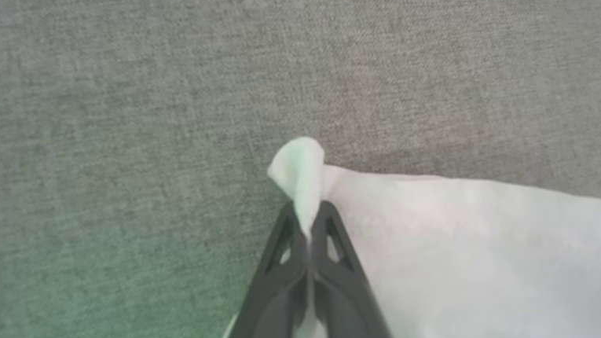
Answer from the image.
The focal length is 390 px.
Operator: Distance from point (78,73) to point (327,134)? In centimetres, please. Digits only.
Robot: 6.9
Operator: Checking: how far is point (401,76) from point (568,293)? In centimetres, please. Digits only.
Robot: 7.9
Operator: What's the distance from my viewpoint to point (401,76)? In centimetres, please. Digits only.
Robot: 11.8
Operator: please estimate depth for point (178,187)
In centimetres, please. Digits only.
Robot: 10.5
